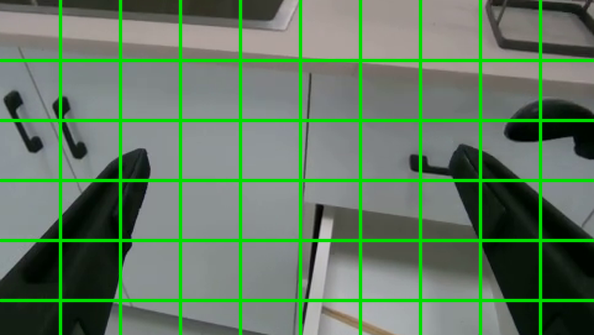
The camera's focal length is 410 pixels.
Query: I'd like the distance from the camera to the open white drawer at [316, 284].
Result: 55.0 centimetres
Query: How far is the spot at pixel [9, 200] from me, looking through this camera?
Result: 72.0 centimetres
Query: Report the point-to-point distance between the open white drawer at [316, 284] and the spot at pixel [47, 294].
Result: 50.2 centimetres
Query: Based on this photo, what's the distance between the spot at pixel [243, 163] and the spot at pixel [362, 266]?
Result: 30.6 centimetres
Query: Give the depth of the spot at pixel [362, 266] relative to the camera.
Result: 73.2 centimetres
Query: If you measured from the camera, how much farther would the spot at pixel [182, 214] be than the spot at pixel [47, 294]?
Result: 59.3 centimetres
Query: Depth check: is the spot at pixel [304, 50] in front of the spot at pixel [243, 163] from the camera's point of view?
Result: yes
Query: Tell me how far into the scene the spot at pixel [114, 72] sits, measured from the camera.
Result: 51.5 centimetres
